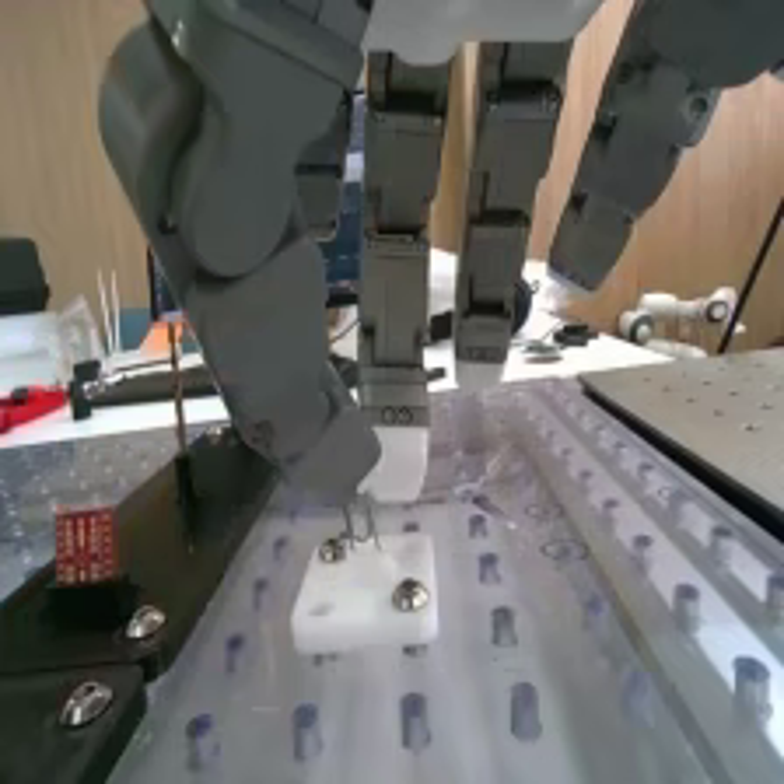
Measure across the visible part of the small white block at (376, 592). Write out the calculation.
Real size: about 3.9 cm
Endpoints: (300, 597), (437, 589)
Apparent size = sqrt((437 - 300)^2 + (597 - 589)^2) = 137 px
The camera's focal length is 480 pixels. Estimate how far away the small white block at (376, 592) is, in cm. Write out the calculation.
Depth = focal length * real size / apparent size = 480 * 3.9 / 137 = 13.7 cm
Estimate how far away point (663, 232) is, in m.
2.497
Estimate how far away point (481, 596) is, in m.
0.141
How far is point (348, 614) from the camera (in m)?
0.130
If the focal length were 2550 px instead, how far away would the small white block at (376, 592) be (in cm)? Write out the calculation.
Depth = focal length * real size / apparent size = 2550 * 3.9 / 137 = 72.6 cm
